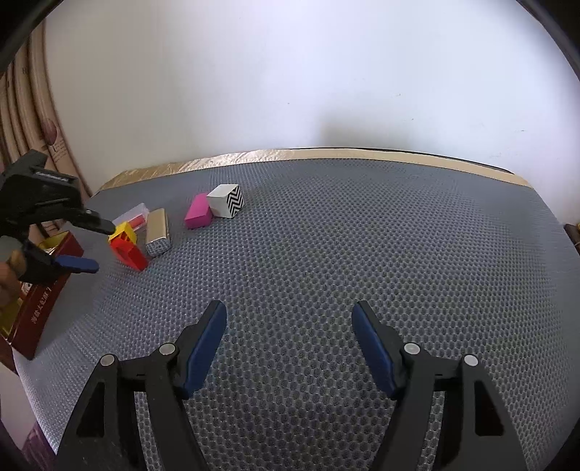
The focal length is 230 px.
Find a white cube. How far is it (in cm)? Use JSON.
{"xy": [224, 200], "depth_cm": 27.8}
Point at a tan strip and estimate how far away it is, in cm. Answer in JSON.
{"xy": [127, 177], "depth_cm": 57.6}
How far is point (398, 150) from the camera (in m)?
0.388
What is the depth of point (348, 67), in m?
0.295
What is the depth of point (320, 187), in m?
0.334
